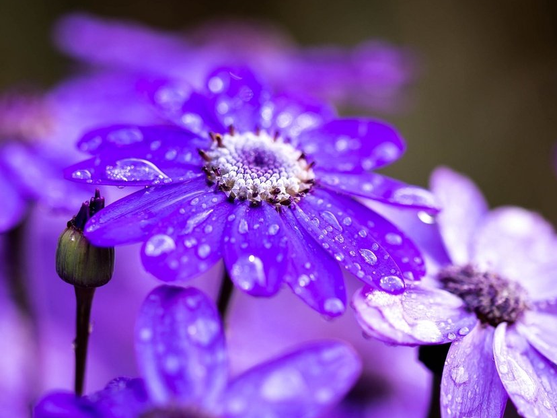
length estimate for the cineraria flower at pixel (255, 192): 4 cm.
